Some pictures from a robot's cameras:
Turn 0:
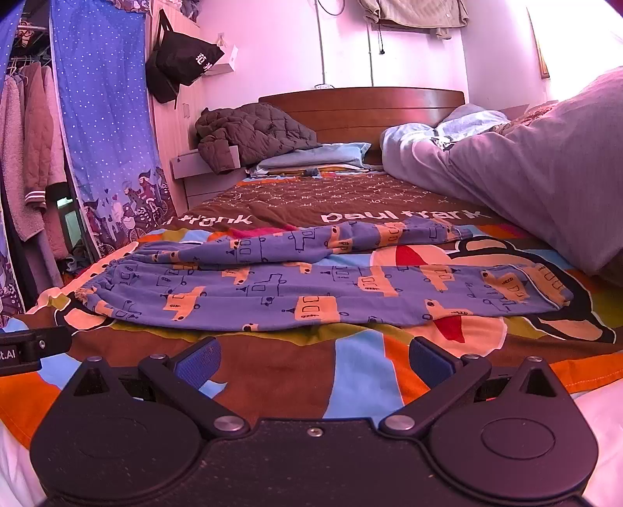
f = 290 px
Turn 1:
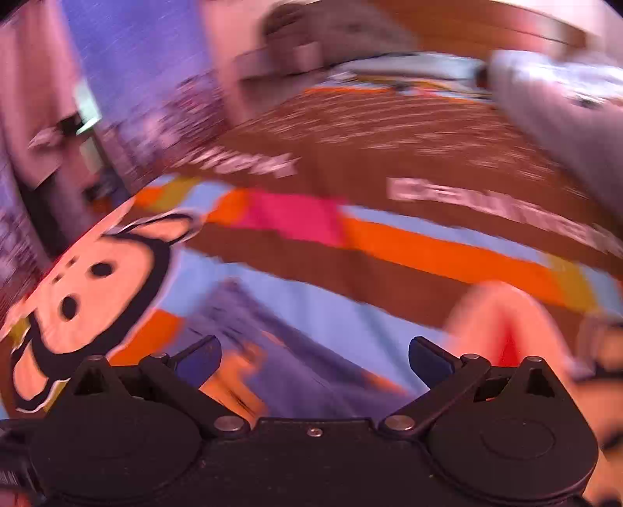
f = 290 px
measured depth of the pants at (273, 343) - 22.8 centimetres.
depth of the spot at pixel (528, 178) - 40.8 centimetres.
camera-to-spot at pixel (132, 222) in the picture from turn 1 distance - 38.9 centimetres.
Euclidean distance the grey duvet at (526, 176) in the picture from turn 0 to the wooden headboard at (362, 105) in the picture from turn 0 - 163.9 centimetres.
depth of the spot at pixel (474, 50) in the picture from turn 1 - 102.3 centimetres.
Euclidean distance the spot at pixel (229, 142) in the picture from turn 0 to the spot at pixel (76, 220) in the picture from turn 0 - 96.5 centimetres.
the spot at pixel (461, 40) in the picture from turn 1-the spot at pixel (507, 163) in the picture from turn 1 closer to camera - The spot at pixel (507, 163) in the picture from turn 1.
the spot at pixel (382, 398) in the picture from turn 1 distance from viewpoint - 19.0 centimetres.
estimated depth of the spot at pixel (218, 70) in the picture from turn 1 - 103.0 centimetres.
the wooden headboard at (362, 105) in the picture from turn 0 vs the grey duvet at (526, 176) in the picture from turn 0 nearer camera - The grey duvet.
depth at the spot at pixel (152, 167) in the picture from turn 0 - 115.2 centimetres.
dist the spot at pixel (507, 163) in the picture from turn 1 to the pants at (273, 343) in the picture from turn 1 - 53.3 centimetres.
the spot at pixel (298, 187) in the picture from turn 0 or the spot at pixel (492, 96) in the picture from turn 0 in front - The spot at pixel (298, 187) in the picture from turn 0.
